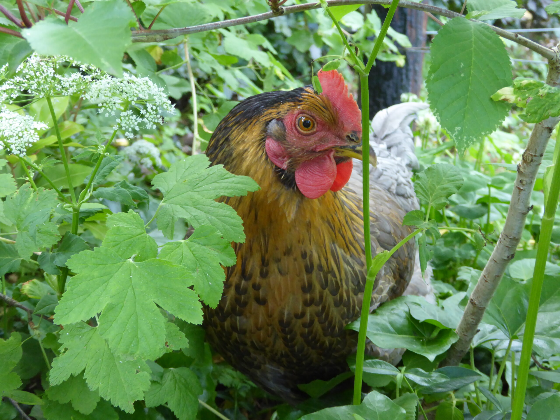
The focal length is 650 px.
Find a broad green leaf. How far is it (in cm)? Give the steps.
Pixel: (127, 299)
Edges: (68, 285), (201, 316)
Span in the image = √((201 − 68)² + (316 − 285)²) = 137 px
Physical span ≈ 7.8 cm
Depth = focal length × physical span / span in the image = 650 × 7.8 / 137 = 37.0 cm
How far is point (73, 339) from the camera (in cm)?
41.8
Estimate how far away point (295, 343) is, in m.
0.545
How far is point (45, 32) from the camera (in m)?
0.332
